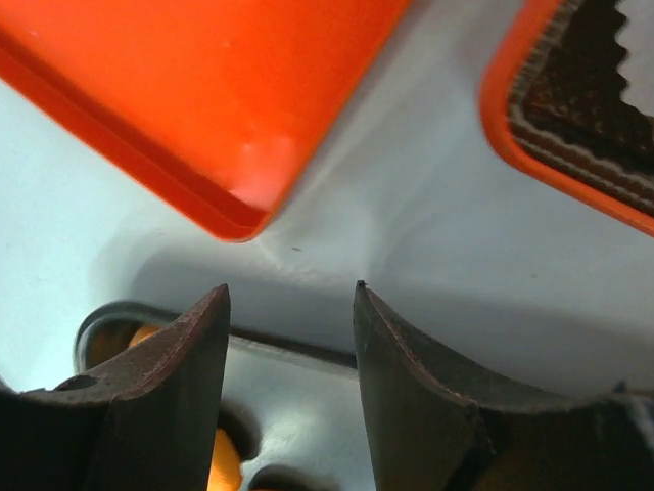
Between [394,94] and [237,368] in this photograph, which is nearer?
[394,94]

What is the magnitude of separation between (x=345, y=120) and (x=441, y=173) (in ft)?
0.109

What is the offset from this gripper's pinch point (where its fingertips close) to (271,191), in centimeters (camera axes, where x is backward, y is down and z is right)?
(-0.4, -3.6, -0.7)

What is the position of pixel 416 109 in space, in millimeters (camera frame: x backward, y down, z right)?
(-130, -39, 26)

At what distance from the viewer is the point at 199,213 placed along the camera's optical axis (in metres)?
0.159

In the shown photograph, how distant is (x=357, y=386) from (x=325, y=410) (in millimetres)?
20

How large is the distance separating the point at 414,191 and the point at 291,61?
0.055 metres

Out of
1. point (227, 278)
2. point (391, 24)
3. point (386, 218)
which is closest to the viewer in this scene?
point (391, 24)

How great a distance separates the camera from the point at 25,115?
0.176 m

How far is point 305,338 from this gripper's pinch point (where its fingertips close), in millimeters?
29

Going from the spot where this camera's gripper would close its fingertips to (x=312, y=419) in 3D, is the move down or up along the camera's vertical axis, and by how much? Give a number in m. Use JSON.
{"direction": "down", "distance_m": 0.056}

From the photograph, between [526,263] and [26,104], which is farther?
[26,104]

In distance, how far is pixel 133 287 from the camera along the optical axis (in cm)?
19.0

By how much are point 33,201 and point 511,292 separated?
0.201 metres

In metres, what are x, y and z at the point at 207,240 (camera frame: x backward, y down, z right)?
(-0.168, -0.002, -0.046)

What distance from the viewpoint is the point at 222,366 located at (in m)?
0.128

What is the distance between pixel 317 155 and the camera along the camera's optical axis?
14.4cm

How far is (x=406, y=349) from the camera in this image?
0.093 metres

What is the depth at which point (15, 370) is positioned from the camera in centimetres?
24.4

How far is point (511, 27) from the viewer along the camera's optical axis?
0.114 meters

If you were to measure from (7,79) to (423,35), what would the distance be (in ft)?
0.515

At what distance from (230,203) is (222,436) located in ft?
0.360

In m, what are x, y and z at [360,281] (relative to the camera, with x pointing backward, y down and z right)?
(-0.153, 0.012, 0.011)

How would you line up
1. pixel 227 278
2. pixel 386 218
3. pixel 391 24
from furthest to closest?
pixel 227 278, pixel 386 218, pixel 391 24

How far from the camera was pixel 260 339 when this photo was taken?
0.583 feet

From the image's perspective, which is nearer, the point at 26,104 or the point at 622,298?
the point at 622,298

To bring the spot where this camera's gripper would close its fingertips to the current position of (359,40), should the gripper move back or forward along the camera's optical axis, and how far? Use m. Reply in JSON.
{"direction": "back", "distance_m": 0.021}
